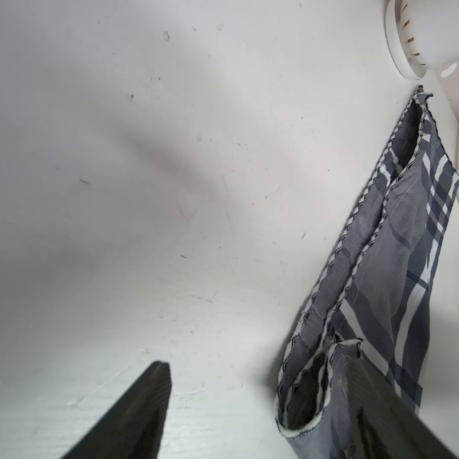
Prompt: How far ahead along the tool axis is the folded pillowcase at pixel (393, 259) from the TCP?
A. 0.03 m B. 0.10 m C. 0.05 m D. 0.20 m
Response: D

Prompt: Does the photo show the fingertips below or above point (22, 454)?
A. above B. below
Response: A

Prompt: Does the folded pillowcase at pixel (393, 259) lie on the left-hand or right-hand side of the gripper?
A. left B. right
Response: B

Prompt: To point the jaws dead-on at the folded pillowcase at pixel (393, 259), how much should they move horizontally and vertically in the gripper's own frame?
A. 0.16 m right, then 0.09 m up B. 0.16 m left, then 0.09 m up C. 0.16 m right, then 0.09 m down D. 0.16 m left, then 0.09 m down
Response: C

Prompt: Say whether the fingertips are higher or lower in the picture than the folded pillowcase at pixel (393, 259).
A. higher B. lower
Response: B

